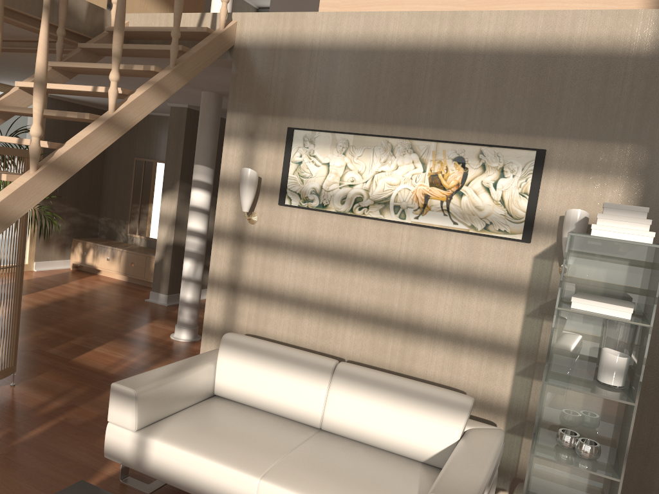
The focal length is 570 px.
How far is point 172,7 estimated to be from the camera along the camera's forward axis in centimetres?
605

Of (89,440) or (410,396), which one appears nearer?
(410,396)

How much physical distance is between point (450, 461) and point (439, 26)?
226cm

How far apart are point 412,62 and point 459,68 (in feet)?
0.90

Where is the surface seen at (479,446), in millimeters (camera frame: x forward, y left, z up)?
(2598, -684, -910)

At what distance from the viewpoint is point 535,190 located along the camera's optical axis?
9.71 ft

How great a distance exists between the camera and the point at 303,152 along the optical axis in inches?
139

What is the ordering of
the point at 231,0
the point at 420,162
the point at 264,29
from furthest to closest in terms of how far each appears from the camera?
the point at 231,0, the point at 264,29, the point at 420,162

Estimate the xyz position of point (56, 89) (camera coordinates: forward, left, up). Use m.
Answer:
(3.28, 1.57, 0.90)

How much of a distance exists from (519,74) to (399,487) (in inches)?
84.1

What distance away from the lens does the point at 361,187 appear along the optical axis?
11.1ft

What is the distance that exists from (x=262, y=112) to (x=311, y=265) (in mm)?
1029

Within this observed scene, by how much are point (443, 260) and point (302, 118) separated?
1235mm

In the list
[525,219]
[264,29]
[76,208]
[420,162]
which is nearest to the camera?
[525,219]

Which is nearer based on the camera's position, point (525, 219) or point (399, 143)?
point (525, 219)

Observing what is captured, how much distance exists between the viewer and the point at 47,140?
774 centimetres

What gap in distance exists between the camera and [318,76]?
3478 mm

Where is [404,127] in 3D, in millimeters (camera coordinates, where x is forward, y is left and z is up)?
(3265, -429, 683)

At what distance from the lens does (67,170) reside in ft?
8.91

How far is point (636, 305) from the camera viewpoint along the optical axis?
8.40ft

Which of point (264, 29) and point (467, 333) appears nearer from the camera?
point (467, 333)

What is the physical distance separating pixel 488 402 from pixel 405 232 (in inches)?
41.0

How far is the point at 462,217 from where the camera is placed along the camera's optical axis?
3133mm
